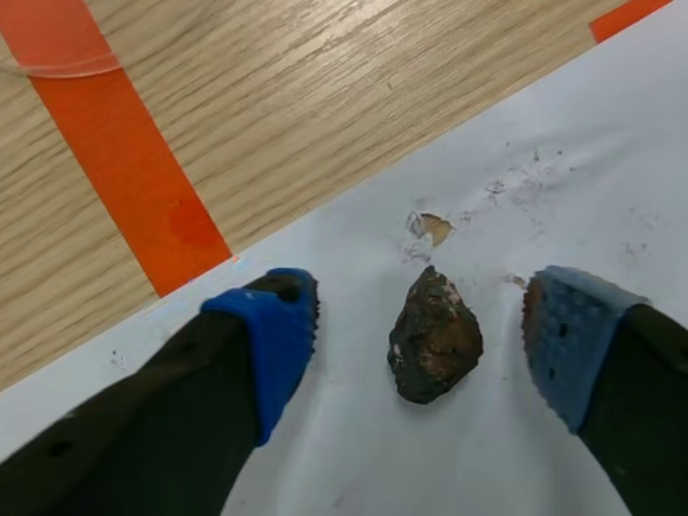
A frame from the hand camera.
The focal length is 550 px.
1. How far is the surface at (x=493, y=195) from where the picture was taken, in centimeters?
Roughly 12.4 cm.
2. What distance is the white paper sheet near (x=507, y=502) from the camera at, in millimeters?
Around 126 mm.
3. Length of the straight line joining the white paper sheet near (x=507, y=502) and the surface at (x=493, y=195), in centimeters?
Around 7.3 cm, point to point.
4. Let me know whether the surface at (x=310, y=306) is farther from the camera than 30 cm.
no
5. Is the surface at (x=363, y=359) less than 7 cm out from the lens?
no
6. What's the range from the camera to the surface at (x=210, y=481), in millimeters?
About 96 mm from the camera.
